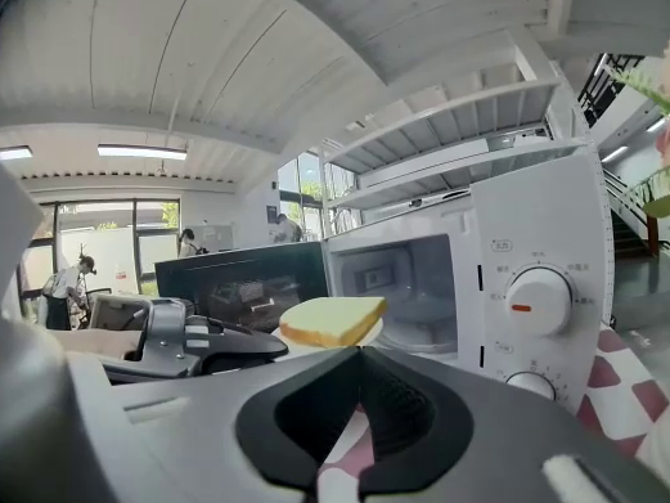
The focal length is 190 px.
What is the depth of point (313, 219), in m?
5.875
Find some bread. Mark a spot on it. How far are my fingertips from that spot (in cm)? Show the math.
Where the fingertips would meet: pixel (351, 346), depth ≈ 10.7 cm
Bread: pixel (327, 320), depth ≈ 23.4 cm
Ahead = object depth − fingertip depth = 23.4 − 10.7 = 12.7 cm
Right of the fingertips ≈ -3.8 cm
Down from the fingertips ≈ 2.9 cm
Distance = √(ahead² + right² + down²) = √(12.7² + (-3.8)² + 2.9²) = 13.6 cm
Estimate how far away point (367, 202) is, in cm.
178.6
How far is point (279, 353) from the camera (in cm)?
18.4
